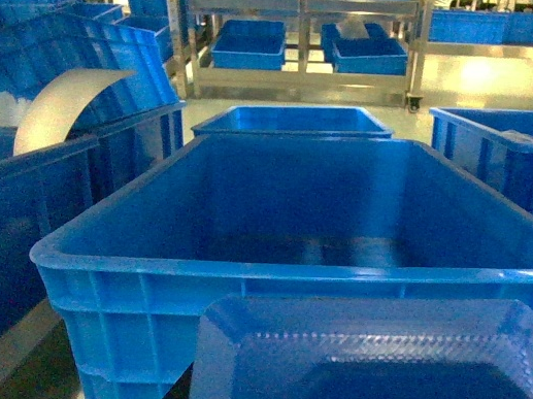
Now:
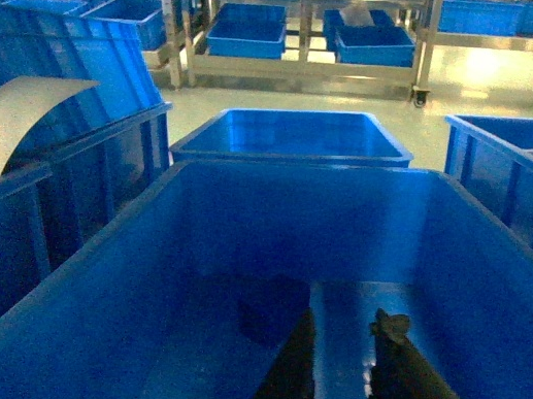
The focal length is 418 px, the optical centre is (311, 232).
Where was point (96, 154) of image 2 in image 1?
[128, 136]
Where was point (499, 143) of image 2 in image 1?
[471, 124]
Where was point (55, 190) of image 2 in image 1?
[99, 160]
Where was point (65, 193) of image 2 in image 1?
[106, 164]
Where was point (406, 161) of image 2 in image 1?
[388, 134]
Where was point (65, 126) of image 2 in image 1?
[105, 111]
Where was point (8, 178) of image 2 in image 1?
[69, 143]
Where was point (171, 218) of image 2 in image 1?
[197, 174]
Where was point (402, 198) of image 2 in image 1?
[385, 162]
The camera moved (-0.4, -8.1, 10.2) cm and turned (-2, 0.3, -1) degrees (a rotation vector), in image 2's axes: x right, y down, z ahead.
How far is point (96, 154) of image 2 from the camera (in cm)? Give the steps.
Same point in image 1: (128, 136)
Lens distortion: small
Corrected for the turn = (128, 136) rotated by (2, -0.3, 1) degrees = (126, 117)
Disparity in y = 117 − 154 = -37 px
Pixels from centre = 117 − 232 = -115 px
Depth = (focal length × move down − pixels from centre × move ahead) / disparity = (418 × (-8.1) − (-115) × 10.2) / (-37) = (-3385.8 − (-1173)) / (-37) = -2212.8 / (-37) = 59.8 cm
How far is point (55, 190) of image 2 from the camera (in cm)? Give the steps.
Same point in image 1: (99, 160)
Lens distortion: small
Corrected for the turn = (99, 160) rotated by (2, -0.3, 1) degrees = (96, 141)
Disparity in y = 141 − 190 = -49 px
Pixels from centre = 141 − 232 = -91 px
Depth = (focal length × move down − pixels from centre × move ahead) / disparity = (418 × (-8.1) − (-91) × 10.2) / (-49) = (-3385.8 − (-928.2)) / (-49) = -2457.6 / (-49) = 50.2 cm
